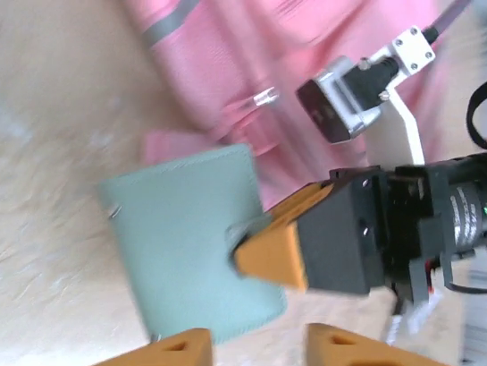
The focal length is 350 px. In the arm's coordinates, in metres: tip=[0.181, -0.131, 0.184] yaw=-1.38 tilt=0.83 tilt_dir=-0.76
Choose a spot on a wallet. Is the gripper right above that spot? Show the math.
Wallet: at (185, 246)
Where the gripper would land: (77, 261)
Gap right in the picture ≈ 0.030 m
Gap up in the picture ≈ 0.015 m
Picture right, in the arm's axes = (cos(yaw), sin(yaw)) = (cos(-1.38), sin(-1.38)) = (0.190, -0.982)
Picture up, in the arm's axes = (-sin(yaw), cos(yaw)) = (0.982, 0.190)
Move = gap right × picture right + gap up × picture up = 0.030 × (0.190, -0.982) + 0.015 × (0.982, 0.190) = (0.020, -0.027) m
Target = tip + move = (0.181, -0.131) + (0.020, -0.027) = (0.201, -0.158) m
Distance to move = √(0.020² + (-0.027)²) = 0.034 m
Lined up (within 0.02 m)? 0.034 ≥ 0.02, so no
